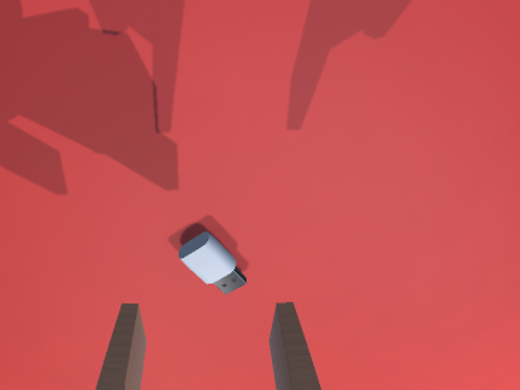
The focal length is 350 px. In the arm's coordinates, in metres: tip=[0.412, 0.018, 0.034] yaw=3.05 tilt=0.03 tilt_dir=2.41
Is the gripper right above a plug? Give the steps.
Plug: at (211, 263)
Spot straight below the gripper: (204, 223)
Gap right in the picture ≈ 0.002 m
Gap up in the picture ≈ -0.014 m
Picture right, in the arm's axes = (cos(yaw), sin(yaw)) = (cos(3.05), sin(3.05)) = (-0.996, 0.091)
Picture up, in the arm's axes = (-sin(yaw), cos(yaw)) = (-0.091, -0.996)
Move = gap right × picture right + gap up × picture up = 0.002 × (-0.996, 0.091) + (-0.014) × (-0.091, -0.996) = (-0.001, 0.014) m
New position = tip + move = (0.412, 0.018) + (-0.001, 0.014) = (0.411, 0.032) m
Length of the move = √((-0.001)² + 0.014²) = 0.014 m
Lined up (within 0.02 m)? 0.014 < 0.02, so yes
